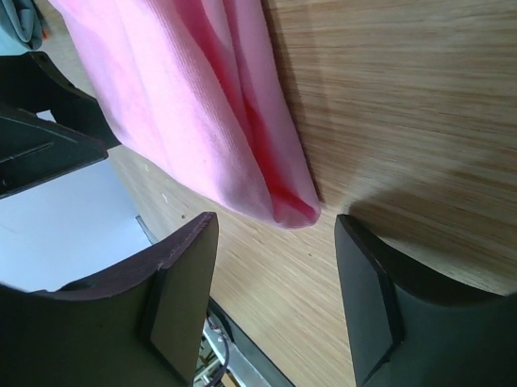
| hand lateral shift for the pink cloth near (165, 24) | 33 millimeters left |
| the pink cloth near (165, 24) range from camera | 114 millimeters |
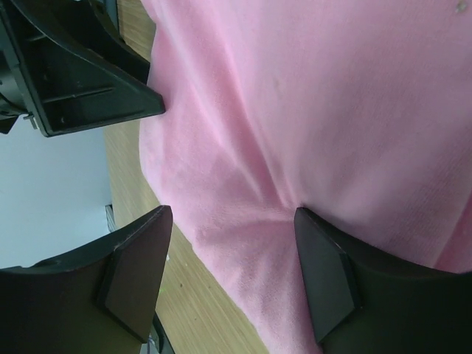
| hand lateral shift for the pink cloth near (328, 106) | 41 millimeters right |
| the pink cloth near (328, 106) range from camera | 121 millimeters |
